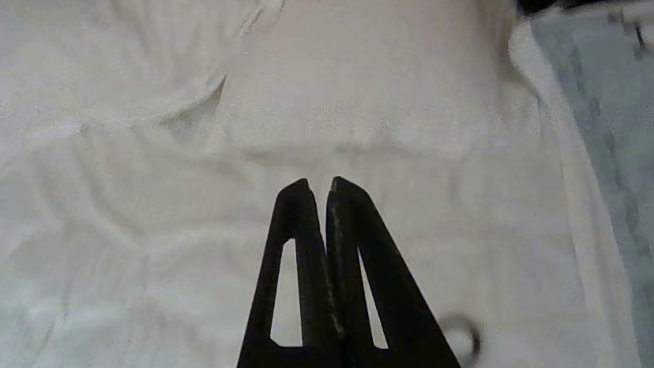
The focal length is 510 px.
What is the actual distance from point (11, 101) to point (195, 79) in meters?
0.369

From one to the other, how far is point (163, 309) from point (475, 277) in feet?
1.398

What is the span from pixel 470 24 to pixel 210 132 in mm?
405

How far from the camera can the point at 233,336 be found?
0.659 meters

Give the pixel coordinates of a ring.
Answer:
(467, 340)

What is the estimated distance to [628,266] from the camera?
1.517ft

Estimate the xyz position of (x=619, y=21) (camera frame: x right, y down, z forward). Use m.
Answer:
(0.301, -0.167, 0.561)

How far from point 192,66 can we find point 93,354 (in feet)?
1.573

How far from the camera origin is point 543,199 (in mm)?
677

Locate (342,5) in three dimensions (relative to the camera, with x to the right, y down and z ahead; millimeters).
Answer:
(20, -244, 723)

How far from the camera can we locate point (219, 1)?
2.606 ft

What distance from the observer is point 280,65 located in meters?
0.732

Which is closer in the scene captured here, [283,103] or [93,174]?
[283,103]

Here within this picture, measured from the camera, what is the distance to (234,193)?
2.574 feet

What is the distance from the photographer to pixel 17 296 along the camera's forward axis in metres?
0.774

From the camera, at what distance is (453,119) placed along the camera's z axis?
0.726 m

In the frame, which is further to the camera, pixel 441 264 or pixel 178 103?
pixel 178 103

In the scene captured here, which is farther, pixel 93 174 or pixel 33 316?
pixel 93 174
